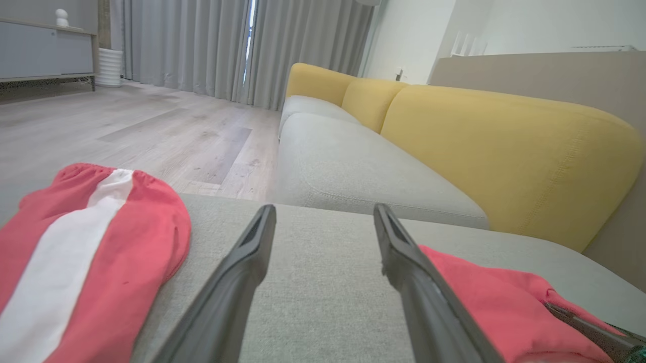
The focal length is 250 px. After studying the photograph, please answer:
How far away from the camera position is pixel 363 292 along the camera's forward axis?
236mm

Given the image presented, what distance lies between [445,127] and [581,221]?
0.543 m

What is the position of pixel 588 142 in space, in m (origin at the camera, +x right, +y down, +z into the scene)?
(0.635, -0.120, 0.562)

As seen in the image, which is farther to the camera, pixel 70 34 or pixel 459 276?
pixel 70 34

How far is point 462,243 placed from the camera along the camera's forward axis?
38.9cm

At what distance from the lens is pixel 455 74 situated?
1.471 metres

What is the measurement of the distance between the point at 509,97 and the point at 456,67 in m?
0.814

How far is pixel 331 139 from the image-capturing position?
0.896 meters

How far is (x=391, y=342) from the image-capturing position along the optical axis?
0.195 m

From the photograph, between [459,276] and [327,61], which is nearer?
[459,276]

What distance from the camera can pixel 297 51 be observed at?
125.71 inches

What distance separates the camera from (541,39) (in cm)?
125.5

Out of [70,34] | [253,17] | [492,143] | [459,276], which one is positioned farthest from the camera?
[253,17]

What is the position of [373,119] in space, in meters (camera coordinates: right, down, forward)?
(0.346, -0.512, 1.712)

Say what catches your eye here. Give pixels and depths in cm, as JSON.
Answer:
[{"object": "garment", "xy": [494, 302], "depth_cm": 21.5}, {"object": "wooden floor", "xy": [151, 136], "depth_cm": 149.2}, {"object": "yellow-backed sofa", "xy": [504, 140], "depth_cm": 73.1}]

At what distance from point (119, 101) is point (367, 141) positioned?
224.5 centimetres

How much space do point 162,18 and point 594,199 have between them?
158.39 inches

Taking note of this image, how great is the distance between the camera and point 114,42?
2754 mm
